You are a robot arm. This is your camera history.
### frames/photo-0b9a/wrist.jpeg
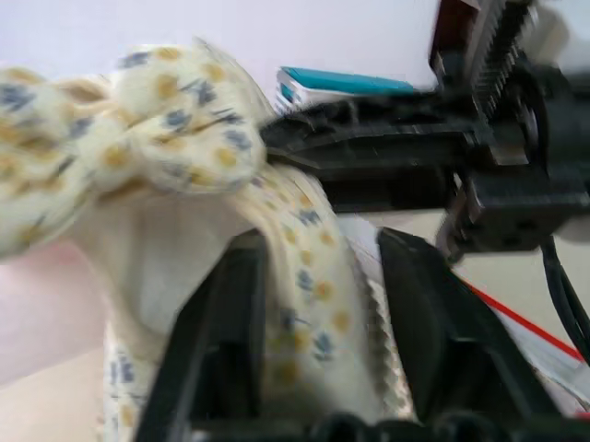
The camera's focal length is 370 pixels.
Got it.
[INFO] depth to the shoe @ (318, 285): 9.0 cm
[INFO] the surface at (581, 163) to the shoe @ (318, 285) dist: 8.2 cm
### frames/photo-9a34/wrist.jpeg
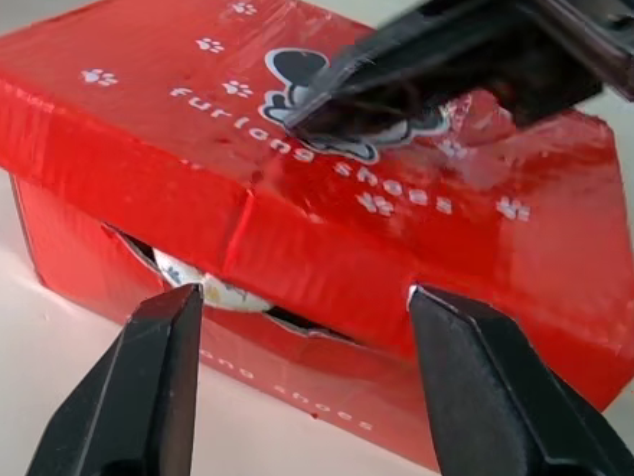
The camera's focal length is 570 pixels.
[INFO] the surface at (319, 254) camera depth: 15.4 cm
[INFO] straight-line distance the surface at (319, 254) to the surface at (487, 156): 8.4 cm
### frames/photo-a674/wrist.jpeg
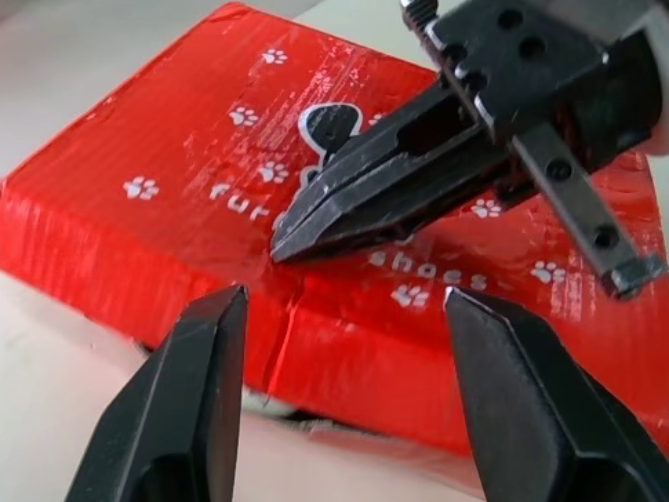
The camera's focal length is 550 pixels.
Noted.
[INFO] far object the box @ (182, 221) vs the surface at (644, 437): the box @ (182, 221)
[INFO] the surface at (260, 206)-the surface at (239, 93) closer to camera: the surface at (260, 206)
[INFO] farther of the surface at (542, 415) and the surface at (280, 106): the surface at (280, 106)
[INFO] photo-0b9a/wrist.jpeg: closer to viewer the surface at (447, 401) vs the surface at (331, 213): the surface at (447, 401)
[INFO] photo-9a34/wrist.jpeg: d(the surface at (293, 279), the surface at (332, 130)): 5.3 cm
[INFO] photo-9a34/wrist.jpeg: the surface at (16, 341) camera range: 20.3 cm
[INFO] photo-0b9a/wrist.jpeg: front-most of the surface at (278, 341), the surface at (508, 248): the surface at (278, 341)
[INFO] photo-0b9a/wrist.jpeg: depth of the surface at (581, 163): 10.0 cm
